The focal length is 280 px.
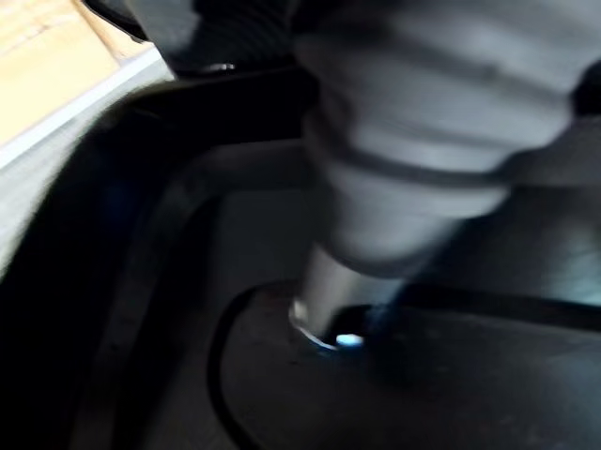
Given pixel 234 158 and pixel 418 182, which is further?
pixel 234 158

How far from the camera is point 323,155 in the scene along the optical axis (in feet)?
0.20

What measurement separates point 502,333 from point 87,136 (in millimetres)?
190

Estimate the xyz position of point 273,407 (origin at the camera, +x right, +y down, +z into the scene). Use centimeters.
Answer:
(-1.4, 6.9, 11.2)

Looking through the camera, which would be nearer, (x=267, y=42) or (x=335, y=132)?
(x=335, y=132)

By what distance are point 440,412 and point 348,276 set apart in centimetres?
6.3

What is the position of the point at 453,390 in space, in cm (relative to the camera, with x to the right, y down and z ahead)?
(4.9, 5.4, 9.6)

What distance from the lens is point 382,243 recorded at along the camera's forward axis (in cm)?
6.9

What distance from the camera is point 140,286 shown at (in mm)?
144

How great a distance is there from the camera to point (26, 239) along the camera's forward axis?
122mm

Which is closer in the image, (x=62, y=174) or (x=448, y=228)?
(x=448, y=228)

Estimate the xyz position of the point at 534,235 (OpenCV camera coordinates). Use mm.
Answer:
(73, 1, 92)

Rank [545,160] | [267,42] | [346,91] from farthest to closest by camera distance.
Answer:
[267,42], [545,160], [346,91]

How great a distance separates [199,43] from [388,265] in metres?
0.13

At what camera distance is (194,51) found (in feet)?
0.42

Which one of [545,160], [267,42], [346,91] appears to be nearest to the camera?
[346,91]

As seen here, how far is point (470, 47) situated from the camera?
0.04m

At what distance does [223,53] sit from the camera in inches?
4.90

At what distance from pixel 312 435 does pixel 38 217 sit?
0.484 ft

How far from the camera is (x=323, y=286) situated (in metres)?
0.09

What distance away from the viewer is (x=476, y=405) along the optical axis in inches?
3.76
